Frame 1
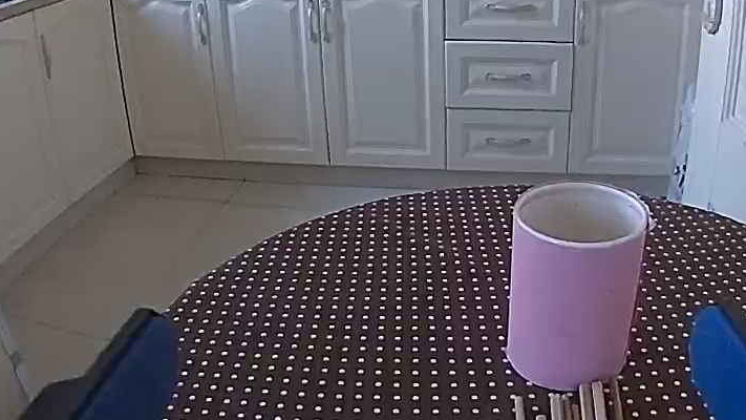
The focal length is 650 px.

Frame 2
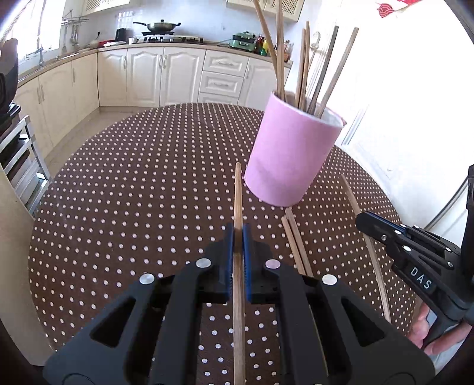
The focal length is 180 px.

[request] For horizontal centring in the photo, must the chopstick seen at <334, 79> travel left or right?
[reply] left
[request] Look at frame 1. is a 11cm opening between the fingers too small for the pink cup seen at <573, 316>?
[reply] no
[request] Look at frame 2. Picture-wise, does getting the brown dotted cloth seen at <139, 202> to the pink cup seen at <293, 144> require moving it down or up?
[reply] up
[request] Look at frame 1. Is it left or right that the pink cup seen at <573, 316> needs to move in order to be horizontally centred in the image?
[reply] left
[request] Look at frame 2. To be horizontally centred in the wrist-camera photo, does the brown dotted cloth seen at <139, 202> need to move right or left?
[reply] right
